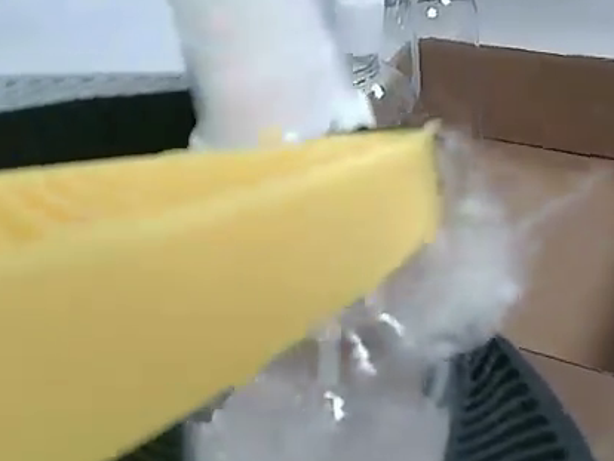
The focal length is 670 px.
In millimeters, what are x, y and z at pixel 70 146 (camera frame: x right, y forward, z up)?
(-47, 137, 17)

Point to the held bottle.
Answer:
(315, 455)

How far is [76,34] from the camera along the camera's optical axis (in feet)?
1.913

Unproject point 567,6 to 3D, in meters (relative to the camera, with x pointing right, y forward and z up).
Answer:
(0.171, 0.431, 0.147)

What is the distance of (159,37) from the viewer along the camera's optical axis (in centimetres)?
54.8

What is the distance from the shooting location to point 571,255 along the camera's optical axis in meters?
0.284

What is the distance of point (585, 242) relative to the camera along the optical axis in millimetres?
288

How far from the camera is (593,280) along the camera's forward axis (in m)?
0.273

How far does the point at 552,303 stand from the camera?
0.268 metres

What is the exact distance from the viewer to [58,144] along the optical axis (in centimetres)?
13.6

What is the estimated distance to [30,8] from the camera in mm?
660
